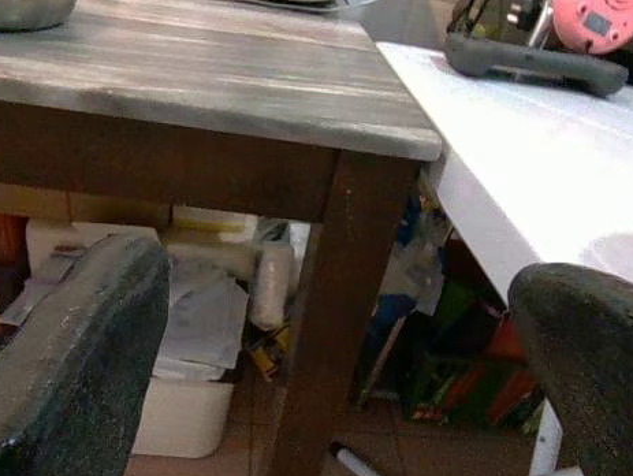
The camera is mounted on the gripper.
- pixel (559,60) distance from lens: 60.4 cm
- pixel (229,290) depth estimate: 92.4 cm
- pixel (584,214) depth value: 32.8 cm
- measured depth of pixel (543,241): 28.6 cm
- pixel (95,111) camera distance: 35.3 cm
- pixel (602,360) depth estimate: 7.9 cm
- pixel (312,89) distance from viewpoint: 42.9 cm
